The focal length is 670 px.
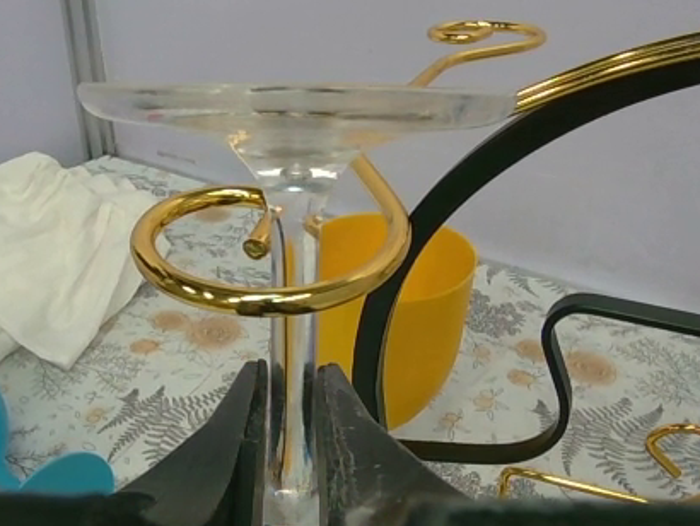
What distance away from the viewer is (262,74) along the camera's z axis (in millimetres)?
730

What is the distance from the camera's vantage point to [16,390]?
1.478 ft

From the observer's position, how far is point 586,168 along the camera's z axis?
0.608m

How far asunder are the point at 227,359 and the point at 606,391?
10.94 inches

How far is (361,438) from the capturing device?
10.0 cm

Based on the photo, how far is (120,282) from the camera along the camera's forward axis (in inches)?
21.01

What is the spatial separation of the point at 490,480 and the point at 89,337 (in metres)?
0.302

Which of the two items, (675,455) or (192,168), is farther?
(192,168)

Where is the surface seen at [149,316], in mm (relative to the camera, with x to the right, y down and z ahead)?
(-166, 44, 540)

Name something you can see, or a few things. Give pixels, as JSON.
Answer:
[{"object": "clear wine glass", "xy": [294, 111]}]

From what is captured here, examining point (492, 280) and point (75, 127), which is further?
point (75, 127)

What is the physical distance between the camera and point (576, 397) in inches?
19.14

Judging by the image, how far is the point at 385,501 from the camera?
7.5cm

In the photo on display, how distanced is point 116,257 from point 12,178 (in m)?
0.168

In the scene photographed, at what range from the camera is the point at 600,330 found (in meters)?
0.561

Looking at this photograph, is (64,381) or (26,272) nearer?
(64,381)

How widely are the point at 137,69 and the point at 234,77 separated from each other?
0.150 metres

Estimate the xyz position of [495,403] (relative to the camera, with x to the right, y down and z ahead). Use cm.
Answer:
(10.2, 9.9, 47.4)
